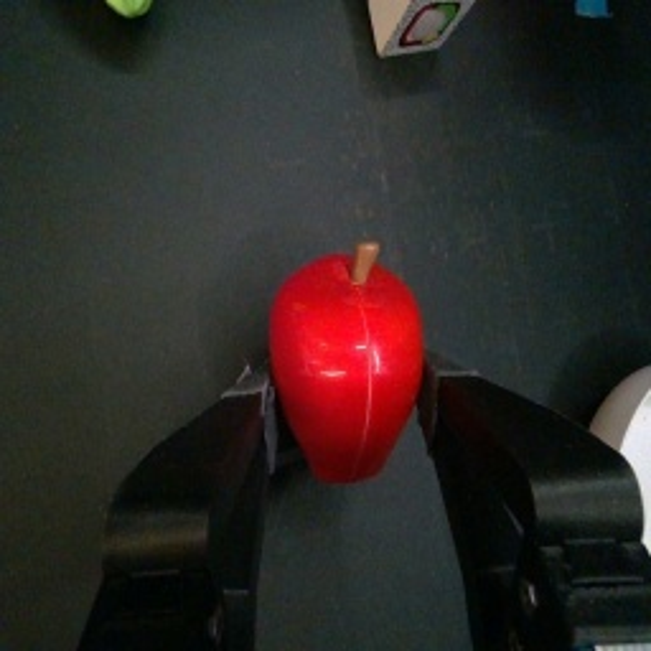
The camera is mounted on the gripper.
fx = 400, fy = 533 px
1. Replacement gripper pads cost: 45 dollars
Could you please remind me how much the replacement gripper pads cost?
The replacement gripper pads cost 45 dollars.
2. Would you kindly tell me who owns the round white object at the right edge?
Sorry, I can't tell.
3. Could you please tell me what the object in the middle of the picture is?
It is a shiny toy apple with a stem.
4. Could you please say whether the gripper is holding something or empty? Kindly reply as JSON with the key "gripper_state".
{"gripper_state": "holding something"}
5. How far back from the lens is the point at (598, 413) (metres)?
0.225 metres
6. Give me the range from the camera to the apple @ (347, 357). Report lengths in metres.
0.111 metres
